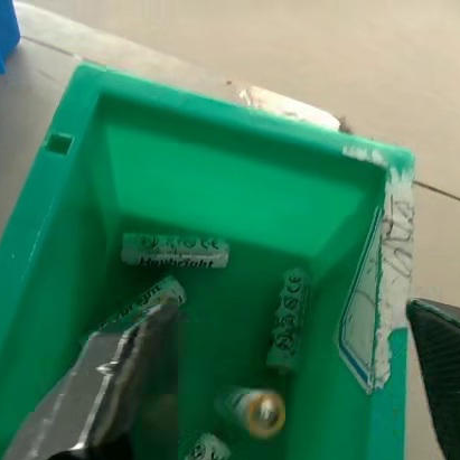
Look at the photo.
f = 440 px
Question: width of the silvery-grey battery at (146,251)? Answer in cm. Format: JSON
Answer: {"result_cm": 1.3}

Question: What is the longest measurement of the silvery-grey battery at (146,251)? Answer in cm. Format: JSON
Answer: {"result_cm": 4.6}

Question: The silvery-grey battery at (146,251) is how far from the camera? Answer in cm. Format: JSON
Answer: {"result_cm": 19.0}

